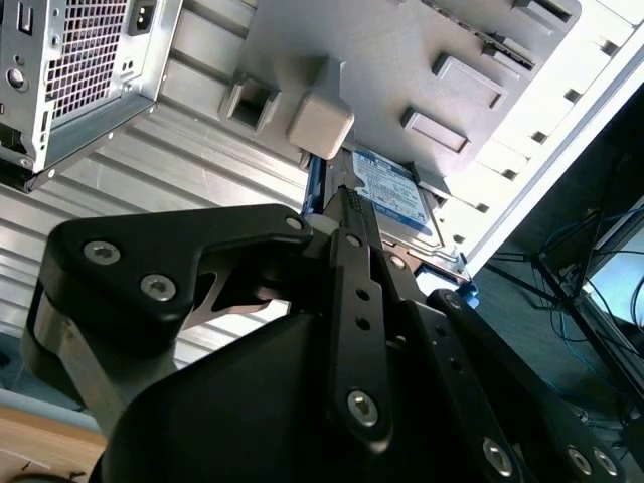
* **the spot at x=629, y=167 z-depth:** 116.8 cm
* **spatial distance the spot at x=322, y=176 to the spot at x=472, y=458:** 21.3 cm
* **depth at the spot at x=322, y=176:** 26.0 cm
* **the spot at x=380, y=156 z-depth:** 34.4 cm
